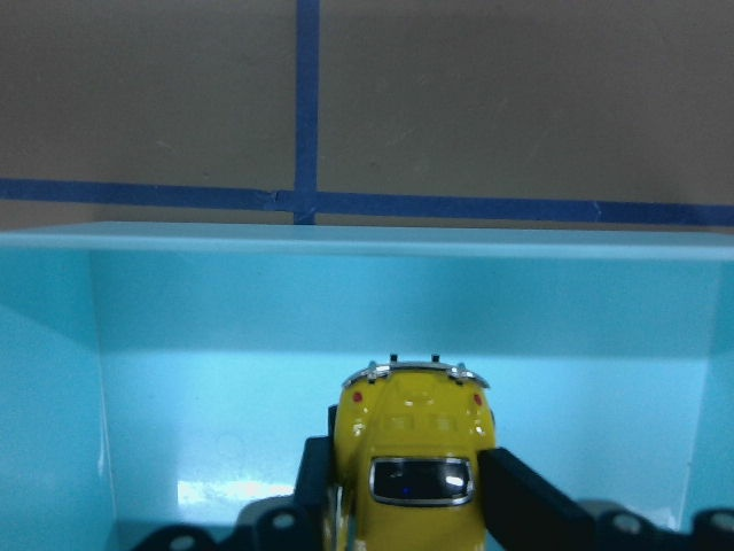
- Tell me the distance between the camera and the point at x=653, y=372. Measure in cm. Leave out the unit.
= 25.5
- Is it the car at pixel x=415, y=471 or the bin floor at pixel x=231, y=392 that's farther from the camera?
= bin floor
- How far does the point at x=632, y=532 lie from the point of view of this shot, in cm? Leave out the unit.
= 10.2
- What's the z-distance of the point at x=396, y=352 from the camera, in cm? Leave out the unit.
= 25.3
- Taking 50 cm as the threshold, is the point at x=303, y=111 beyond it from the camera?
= nope
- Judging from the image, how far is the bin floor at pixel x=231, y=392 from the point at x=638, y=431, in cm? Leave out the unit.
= 20.0
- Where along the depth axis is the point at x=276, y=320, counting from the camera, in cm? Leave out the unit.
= 24.9
